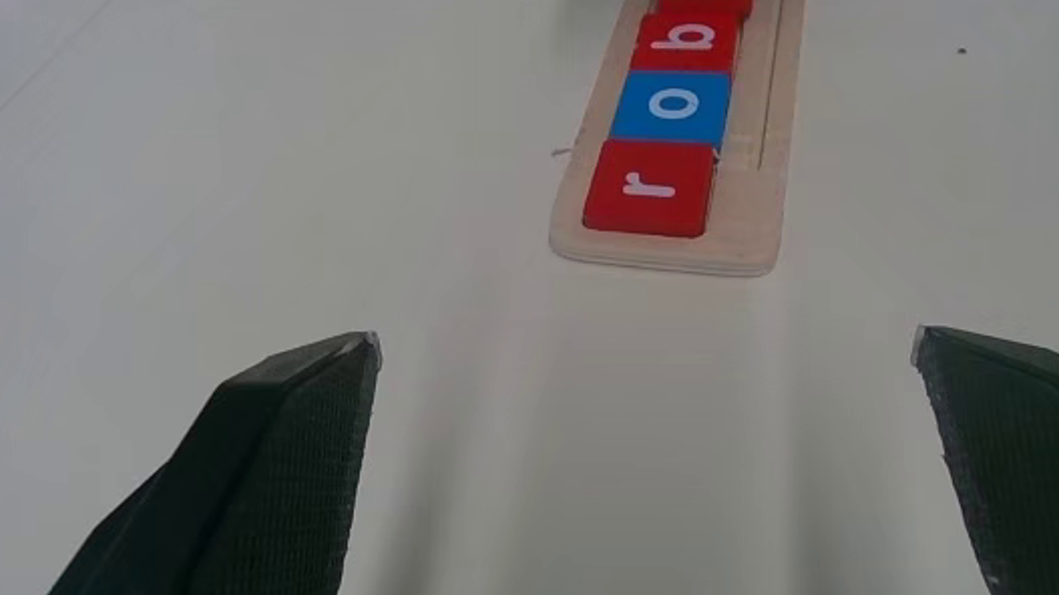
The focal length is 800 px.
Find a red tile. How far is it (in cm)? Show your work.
Position in the image: (678, 39)
Opposite edges: (638, 39), (737, 43)
Span in pixels = √((737 - 638)² + (43 - 39)²) = 99 px
True span ≈ 3.0 cm
Depth = focal length · true span / span in pixels = 800 · 3.0 / 99 = 24.2 cm
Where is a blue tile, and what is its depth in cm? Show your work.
Position in the image: (666, 107)
Opposite edges: (620, 100), (726, 112)
Span in pixels = √((726 - 620)² + (112 - 100)²) = 107 px
True span ≈ 3.0 cm
Depth = focal length · true span / span in pixels = 800 · 3.0 / 107 = 22.4 cm
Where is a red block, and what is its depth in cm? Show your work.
Position in the image: (652, 187)
Opposite edges: (592, 182), (710, 192)
Span in pixels = √((710 - 592)² + (192 - 182)²) = 118 px
True span ≈ 3.0 cm
Depth = focal length · true span / span in pixels = 800 · 3.0 / 118 = 20.3 cm
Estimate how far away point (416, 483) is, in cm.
16.8
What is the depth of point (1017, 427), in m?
0.081
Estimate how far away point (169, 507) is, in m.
0.063
